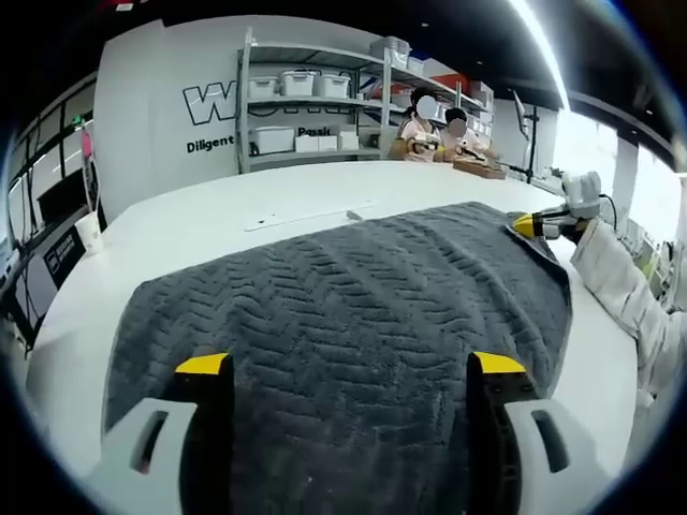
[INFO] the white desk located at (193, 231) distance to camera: 34 centimeters.
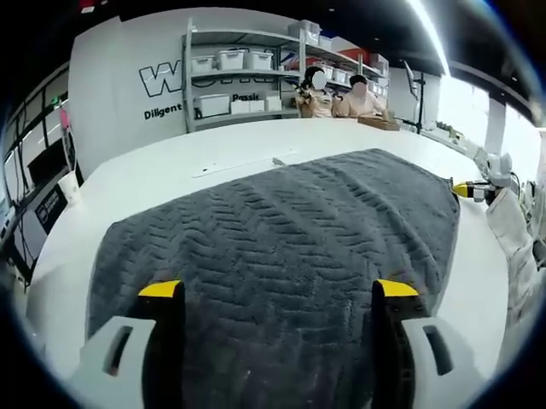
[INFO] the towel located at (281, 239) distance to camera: 19 centimeters.
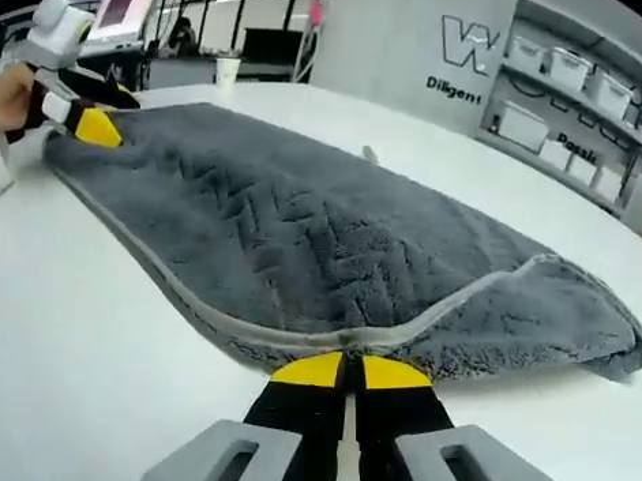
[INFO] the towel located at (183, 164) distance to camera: 24 centimeters.
